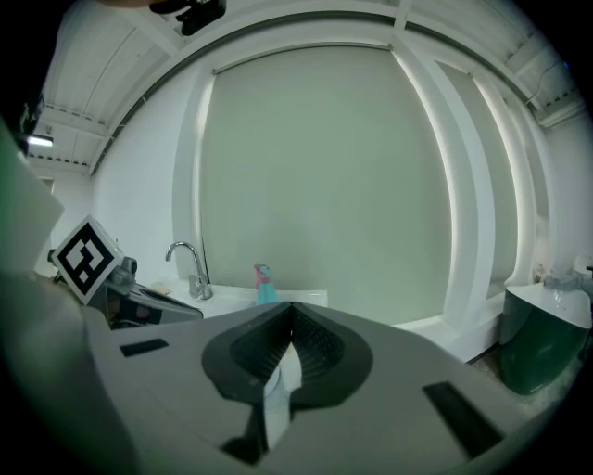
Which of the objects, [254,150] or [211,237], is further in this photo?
[211,237]

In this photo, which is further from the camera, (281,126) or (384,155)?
(281,126)

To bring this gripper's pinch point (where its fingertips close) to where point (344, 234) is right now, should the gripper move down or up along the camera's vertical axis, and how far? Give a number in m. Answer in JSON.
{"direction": "up", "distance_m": 0.058}

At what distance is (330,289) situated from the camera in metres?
0.686

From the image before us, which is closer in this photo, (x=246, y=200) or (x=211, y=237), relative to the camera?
(x=246, y=200)

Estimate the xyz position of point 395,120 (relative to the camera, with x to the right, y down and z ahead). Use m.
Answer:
(0.549, -0.646, 0.556)

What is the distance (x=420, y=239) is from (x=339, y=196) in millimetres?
484

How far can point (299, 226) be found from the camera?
27.07 inches

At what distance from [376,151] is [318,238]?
541 millimetres

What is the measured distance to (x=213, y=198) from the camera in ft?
2.505

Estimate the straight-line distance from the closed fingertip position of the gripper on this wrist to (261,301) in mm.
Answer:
348

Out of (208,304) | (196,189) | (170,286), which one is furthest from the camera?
(196,189)

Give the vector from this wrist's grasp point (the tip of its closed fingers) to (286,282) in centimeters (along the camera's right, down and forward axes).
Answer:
(-4.8, 19.7, 61.4)

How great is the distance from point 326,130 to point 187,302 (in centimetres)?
105.7

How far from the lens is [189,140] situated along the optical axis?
2.172 feet

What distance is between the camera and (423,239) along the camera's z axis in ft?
1.915

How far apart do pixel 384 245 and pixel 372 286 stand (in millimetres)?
217

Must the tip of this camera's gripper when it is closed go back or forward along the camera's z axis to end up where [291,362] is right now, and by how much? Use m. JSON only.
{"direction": "forward", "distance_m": 0.132}

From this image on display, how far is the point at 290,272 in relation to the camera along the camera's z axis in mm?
713

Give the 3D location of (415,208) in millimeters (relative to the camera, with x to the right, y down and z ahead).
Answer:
(602, -137, 583)

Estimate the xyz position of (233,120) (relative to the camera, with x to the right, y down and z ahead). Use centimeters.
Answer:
(-40.7, -74.2, 70.8)

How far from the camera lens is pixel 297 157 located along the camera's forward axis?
0.664 m

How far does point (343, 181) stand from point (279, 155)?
358 millimetres

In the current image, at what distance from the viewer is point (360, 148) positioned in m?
0.608

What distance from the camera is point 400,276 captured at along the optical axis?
61.8 centimetres

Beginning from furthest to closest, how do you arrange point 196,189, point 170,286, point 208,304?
point 196,189, point 170,286, point 208,304

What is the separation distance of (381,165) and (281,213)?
22.23 inches
